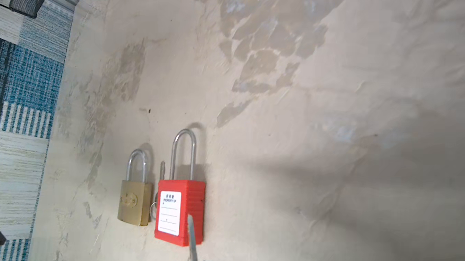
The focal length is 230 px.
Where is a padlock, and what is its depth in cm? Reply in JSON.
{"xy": [179, 200], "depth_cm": 17.7}
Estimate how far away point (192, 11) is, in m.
0.24
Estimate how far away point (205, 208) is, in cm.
18.6
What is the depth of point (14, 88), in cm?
59.9
